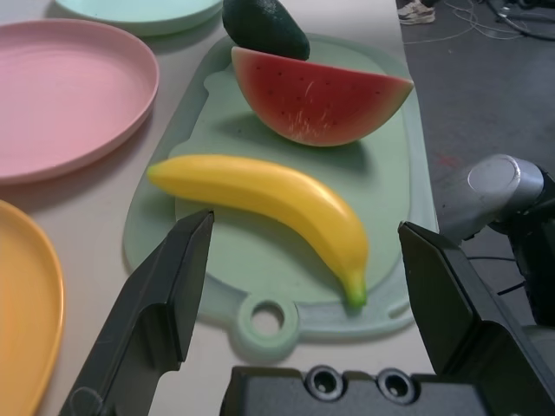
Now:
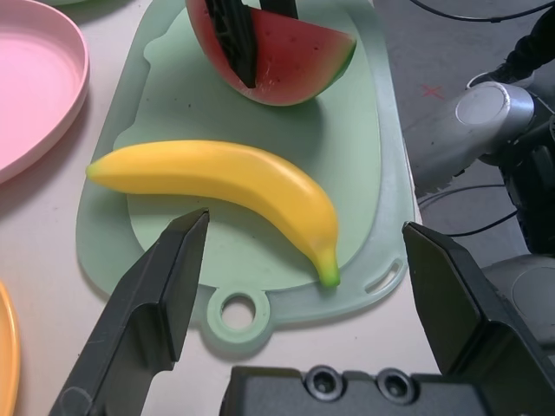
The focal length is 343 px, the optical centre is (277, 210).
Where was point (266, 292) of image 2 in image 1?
[295, 303]
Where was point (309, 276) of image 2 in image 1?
[336, 294]
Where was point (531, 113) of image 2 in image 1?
[540, 188]
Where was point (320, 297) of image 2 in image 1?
[346, 315]
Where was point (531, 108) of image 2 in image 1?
[540, 183]
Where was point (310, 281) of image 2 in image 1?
[338, 299]
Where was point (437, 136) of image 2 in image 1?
[451, 198]
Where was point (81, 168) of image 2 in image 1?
[137, 171]
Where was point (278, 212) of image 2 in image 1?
[316, 231]
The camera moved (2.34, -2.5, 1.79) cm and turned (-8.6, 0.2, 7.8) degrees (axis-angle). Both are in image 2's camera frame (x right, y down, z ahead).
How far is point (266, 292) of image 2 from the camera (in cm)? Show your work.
Match in image 1: (295, 303)
Lens distortion: small
With the camera's turn undone = (295, 303) rotated by (8.6, -0.2, -7.8) degrees = (302, 247)
Shift in y = 247 − 292 = -45 px
Pixels from centre = 247 − 210 = 37 px
Depth = (focal length × move down − pixels from centre × move ahead) ÷ shift = (343 × (-2.5) − 37 × 1.79) ÷ (-45) = (-857.5 − 66.23) ÷ (-45) = -923.73 ÷ (-45) = 20.5 cm
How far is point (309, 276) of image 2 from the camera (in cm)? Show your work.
Match in image 1: (336, 294)
Lens distortion: small
With the camera's turn undone = (336, 294) rotated by (8.6, -0.2, -7.8) degrees = (341, 233)
Shift in y = 233 − 276 = -43 px
Pixels from centre = 233 − 210 = 23 px
Depth = (focal length × move down − pixels from centre × move ahead) ÷ shift = (343 × (-2.5) − 23 × 1.79) ÷ (-43) = (-857.5 − 41.17) ÷ (-43) = -898.67 ÷ (-43) = 20.9 cm
